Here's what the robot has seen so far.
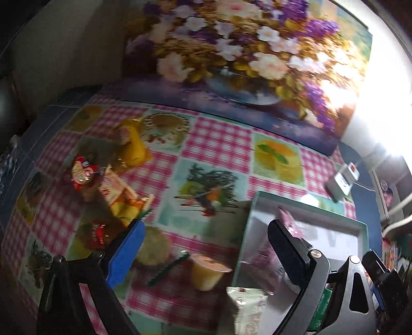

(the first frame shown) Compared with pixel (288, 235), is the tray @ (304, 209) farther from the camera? yes
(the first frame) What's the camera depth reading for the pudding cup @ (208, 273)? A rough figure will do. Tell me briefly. The pudding cup @ (208, 273) sits about 15 cm away.
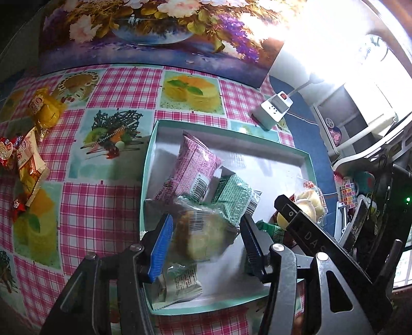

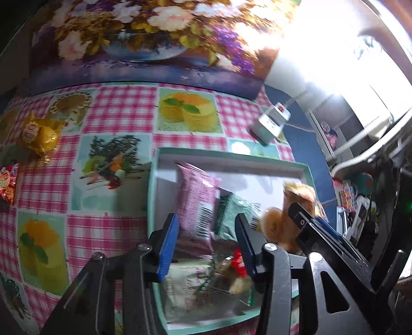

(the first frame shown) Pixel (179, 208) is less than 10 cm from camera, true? no
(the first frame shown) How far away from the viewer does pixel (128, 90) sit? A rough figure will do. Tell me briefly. It's about 34 cm away.
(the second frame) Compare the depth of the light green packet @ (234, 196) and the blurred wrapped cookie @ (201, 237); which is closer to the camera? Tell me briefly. The blurred wrapped cookie, it seems.
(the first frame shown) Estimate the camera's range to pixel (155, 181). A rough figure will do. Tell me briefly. The depth is 24 cm.
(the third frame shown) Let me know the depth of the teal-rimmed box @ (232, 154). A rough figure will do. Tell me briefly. About 23 cm.
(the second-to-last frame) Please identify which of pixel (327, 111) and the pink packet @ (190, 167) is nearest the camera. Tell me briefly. The pink packet @ (190, 167), I think.
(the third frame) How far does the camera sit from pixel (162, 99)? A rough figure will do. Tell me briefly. Pixel (162, 99) sits about 27 cm away.
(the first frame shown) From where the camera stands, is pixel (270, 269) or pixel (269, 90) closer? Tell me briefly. Going with pixel (270, 269).
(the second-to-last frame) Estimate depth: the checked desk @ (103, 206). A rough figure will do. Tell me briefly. Estimated at 16 cm.
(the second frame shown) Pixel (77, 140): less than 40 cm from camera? yes
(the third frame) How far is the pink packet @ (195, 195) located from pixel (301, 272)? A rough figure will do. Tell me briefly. I get 13 cm.
